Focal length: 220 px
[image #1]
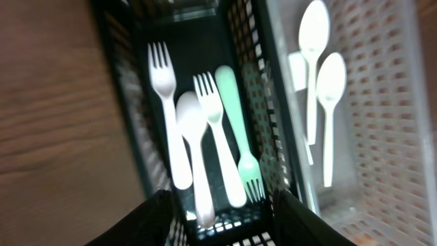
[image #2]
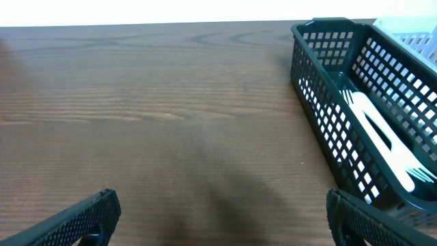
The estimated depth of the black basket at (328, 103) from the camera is 24.7cm.
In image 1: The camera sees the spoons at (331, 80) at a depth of 27.4cm.
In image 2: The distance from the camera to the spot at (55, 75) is 39.9cm.
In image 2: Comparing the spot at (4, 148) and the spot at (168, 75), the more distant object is the spot at (168, 75).
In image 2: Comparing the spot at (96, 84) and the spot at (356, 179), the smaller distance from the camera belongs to the spot at (356, 179).
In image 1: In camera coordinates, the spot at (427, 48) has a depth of 31.0cm.
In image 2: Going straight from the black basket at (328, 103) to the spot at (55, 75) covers 45.1cm.
